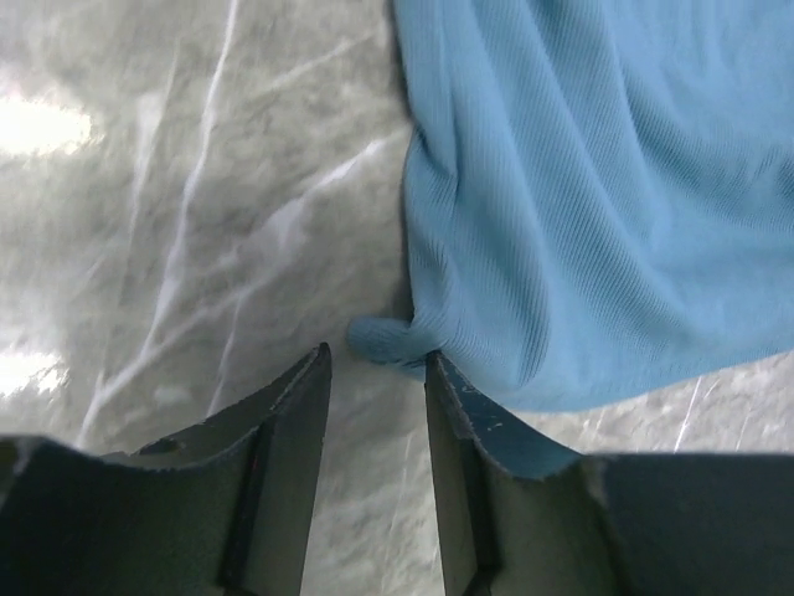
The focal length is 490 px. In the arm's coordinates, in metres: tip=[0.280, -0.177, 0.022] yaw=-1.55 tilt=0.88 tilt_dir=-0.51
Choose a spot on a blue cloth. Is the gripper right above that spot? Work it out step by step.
Blue cloth: at (599, 167)
Going straight down, the gripper lands at: (363, 352)
Error right in the image ≈ 0.097 m
Error up in the image ≈ 0.064 m
Image right, in the arm's axes = (cos(yaw), sin(yaw)) = (cos(-1.55), sin(-1.55)) = (0.021, -1.000)
Image up, in the arm's axes = (-sin(yaw), cos(yaw)) = (1.000, 0.021)
Move = error right * image right + error up * image up = 0.097 * (0.021, -1.000) + 0.064 * (1.000, 0.021) = (0.066, -0.096) m
New position = tip + move = (0.280, -0.177) + (0.066, -0.096) = (0.346, -0.273) m
Distance to move = sqrt(0.066^2 + (-0.096)^2) = 0.116 m
Lined up (within 0.02 m)? 0.116 >= 0.02, so no
